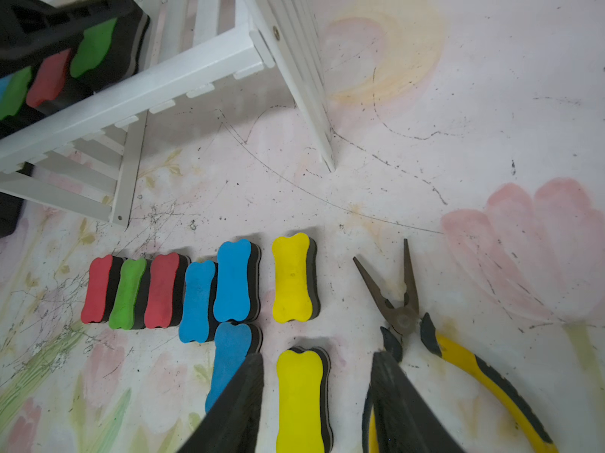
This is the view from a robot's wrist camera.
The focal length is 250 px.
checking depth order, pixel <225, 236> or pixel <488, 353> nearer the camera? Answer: Pixel <488, 353>
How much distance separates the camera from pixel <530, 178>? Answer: Approximately 19 cm
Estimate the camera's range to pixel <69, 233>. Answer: Approximately 39 cm
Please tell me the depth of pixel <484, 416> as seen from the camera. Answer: Approximately 17 cm
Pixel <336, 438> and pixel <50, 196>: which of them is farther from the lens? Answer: Pixel <50, 196>
